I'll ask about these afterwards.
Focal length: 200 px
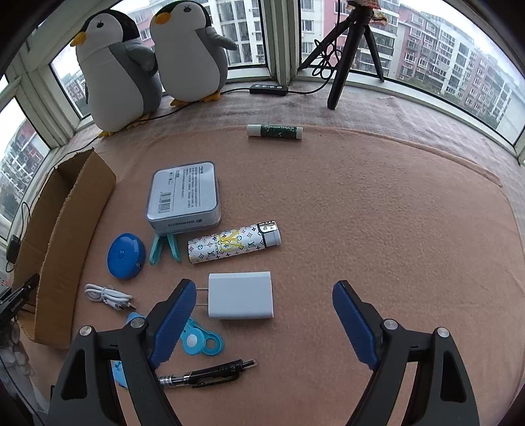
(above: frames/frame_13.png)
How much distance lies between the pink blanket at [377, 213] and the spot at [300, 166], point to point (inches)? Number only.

3.9

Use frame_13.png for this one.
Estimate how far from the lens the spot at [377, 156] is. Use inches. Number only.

8.6

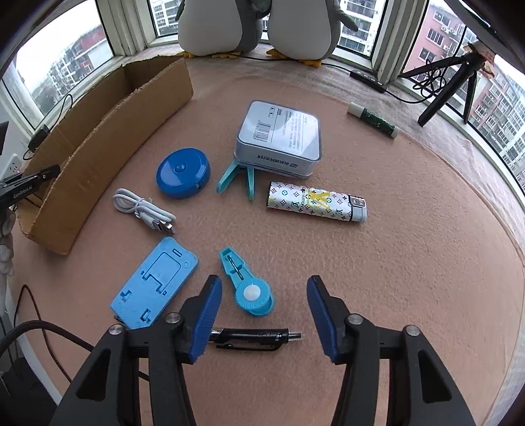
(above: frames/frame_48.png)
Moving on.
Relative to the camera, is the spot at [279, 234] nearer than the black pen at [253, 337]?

no

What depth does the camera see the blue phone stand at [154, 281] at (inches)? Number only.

5.1

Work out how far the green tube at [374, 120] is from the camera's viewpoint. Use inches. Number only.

7.7

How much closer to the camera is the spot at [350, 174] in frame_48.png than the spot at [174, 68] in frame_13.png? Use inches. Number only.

2.3

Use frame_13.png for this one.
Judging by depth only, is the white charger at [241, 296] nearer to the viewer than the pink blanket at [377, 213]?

yes

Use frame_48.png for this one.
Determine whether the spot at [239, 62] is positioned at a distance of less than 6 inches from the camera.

no

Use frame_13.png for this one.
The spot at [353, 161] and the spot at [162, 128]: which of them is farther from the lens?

spot at [162, 128]

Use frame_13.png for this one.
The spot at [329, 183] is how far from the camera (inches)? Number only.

8.0

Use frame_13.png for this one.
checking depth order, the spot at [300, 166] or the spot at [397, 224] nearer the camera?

spot at [397, 224]

